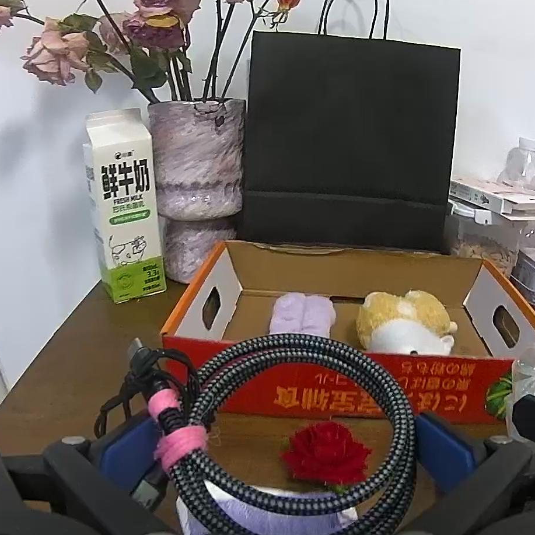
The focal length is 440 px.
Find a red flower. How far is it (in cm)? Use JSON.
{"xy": [322, 451], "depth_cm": 26.7}
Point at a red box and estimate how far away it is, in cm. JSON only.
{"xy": [228, 301], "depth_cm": 47.8}
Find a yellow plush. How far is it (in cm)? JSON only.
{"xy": [419, 307], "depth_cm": 40.7}
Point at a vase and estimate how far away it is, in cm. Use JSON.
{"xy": [196, 135], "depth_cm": 45.9}
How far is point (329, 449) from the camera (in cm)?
26.8
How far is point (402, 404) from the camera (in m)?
0.145
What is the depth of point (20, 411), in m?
0.324
